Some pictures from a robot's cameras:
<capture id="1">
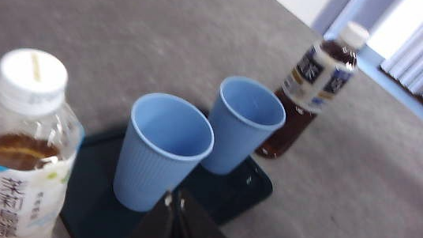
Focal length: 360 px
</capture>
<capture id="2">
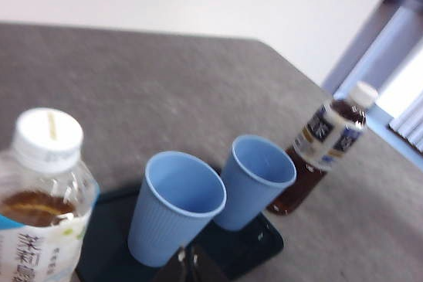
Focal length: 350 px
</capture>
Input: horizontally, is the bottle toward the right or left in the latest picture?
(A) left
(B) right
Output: (A)
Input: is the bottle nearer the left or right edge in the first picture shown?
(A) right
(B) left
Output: (B)
